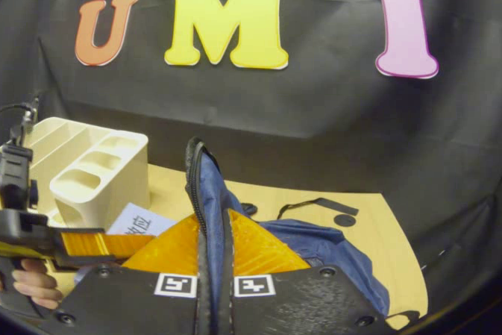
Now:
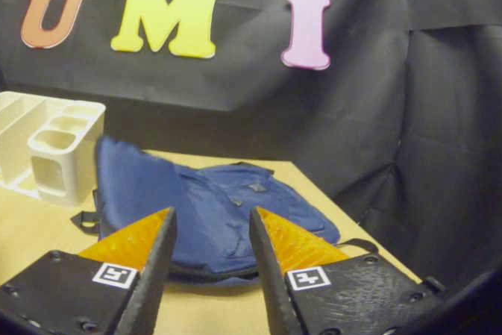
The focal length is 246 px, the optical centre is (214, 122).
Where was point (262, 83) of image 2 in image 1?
[352, 99]
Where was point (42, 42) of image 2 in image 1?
[95, 59]
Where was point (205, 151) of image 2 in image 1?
[279, 183]
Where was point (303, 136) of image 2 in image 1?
[401, 163]
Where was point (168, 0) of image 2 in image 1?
[222, 0]
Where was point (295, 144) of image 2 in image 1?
[390, 173]
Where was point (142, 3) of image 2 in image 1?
[193, 6]
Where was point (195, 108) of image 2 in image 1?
[269, 133]
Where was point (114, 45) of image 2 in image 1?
[168, 58]
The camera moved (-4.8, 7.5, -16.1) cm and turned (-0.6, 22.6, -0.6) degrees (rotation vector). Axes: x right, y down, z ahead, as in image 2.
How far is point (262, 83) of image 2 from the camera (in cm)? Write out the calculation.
In image 1: (352, 99)
Lens distortion: too large to triangulate
Depth ≈ 77.7 cm
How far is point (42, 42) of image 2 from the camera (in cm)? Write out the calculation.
In image 1: (95, 59)
Lens distortion: too large to triangulate
Depth ≈ 74.5 cm
